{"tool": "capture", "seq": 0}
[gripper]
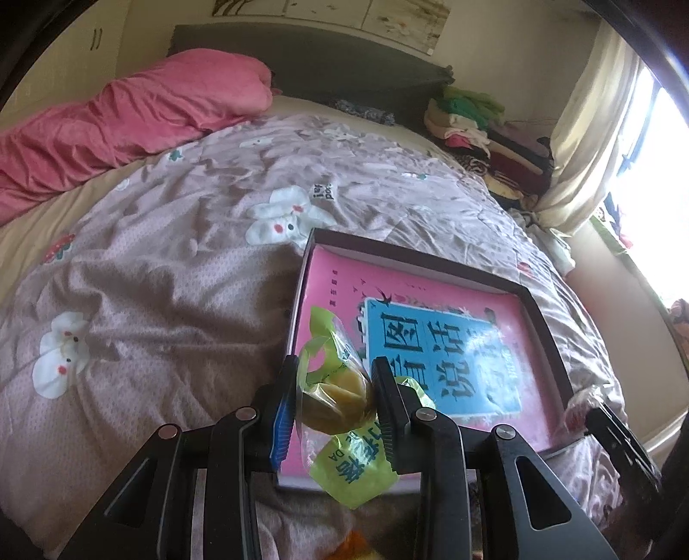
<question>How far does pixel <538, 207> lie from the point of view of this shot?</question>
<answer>It's about 1303 millimetres away.</answer>
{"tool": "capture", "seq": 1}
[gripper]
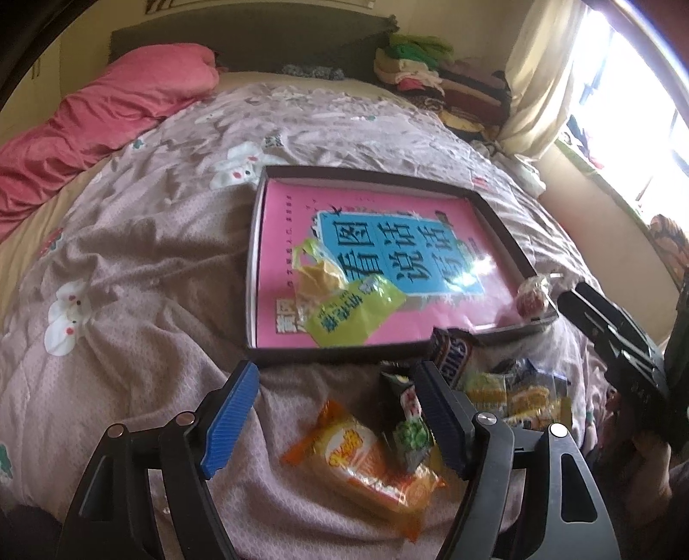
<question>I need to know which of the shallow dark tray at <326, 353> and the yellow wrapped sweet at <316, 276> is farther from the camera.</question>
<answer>The yellow wrapped sweet is more distant.</answer>
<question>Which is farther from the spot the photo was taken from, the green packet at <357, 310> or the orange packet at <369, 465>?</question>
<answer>The green packet lies farther out.</answer>
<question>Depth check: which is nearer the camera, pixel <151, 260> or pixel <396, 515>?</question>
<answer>Closer: pixel <396, 515></answer>
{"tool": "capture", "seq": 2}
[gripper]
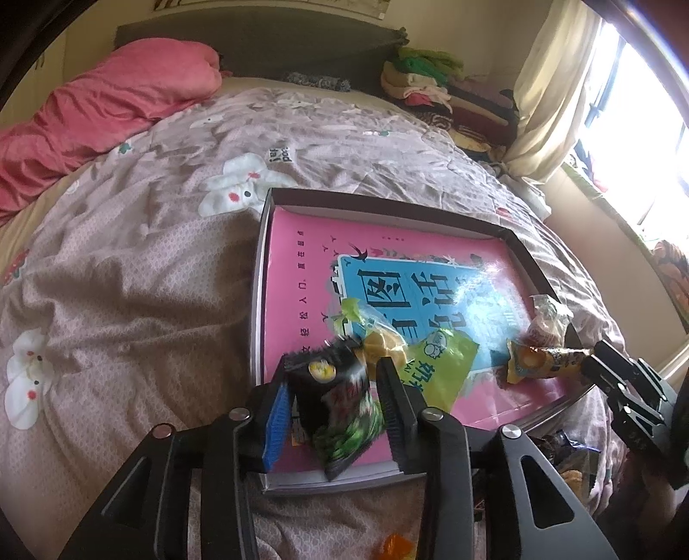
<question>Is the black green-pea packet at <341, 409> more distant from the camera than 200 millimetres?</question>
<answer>no</answer>
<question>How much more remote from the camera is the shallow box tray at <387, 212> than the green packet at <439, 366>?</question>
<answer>114 millimetres farther.</answer>
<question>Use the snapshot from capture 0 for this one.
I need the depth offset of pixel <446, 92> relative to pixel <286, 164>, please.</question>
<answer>Estimated 890 millimetres.</answer>
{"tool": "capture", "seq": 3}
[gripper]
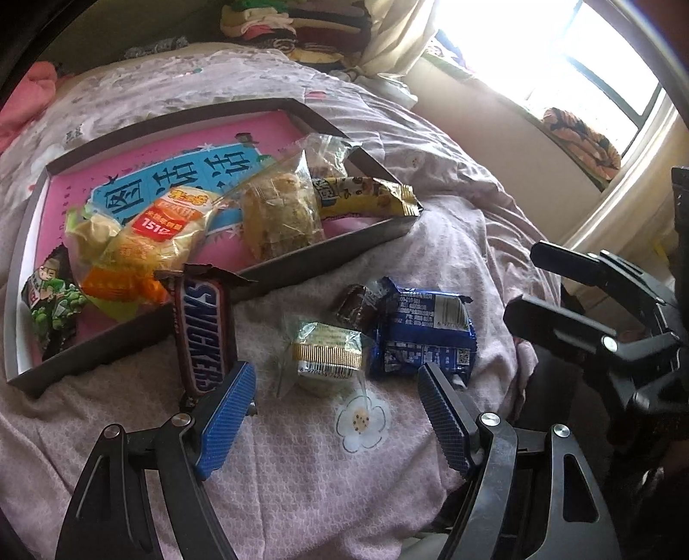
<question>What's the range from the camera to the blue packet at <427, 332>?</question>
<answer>About 155 millimetres.</answer>
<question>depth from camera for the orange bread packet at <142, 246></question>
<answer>Estimated at 94 millimetres.</answer>
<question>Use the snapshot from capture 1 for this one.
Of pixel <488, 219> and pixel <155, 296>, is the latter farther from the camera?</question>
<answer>no</answer>
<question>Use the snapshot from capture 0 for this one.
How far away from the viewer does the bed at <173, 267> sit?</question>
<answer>It's roughly 177 millimetres from the lens.</answer>
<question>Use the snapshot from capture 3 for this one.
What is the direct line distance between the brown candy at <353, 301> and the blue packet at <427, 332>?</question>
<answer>Estimated: 48 millimetres.</answer>
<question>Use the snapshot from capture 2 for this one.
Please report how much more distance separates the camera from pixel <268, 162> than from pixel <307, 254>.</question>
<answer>by 91 millimetres</answer>
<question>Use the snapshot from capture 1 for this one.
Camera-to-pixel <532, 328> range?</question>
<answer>Pixel <532, 328> sits about 207 millimetres away.</answer>
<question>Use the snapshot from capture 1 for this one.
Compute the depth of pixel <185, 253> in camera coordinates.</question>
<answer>203 millimetres or so.</answer>
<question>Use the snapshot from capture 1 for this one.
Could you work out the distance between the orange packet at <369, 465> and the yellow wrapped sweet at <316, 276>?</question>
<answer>Best guess: 130 millimetres.</answer>
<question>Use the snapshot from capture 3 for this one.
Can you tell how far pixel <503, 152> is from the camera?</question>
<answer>Looks like 1162 millimetres.</answer>
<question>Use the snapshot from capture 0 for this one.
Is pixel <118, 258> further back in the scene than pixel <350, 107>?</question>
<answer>no</answer>
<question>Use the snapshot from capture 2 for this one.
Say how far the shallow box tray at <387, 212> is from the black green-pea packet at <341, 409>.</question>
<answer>Approximately 208 millimetres.</answer>
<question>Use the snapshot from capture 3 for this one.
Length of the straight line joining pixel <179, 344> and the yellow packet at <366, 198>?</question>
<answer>Close to 142 millimetres.</answer>
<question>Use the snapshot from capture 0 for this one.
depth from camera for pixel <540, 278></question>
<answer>Roughly 431 millimetres from the viewpoint.</answer>
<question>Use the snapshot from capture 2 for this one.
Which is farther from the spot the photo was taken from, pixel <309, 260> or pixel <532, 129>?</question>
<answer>Pixel <532, 129> is further.</answer>
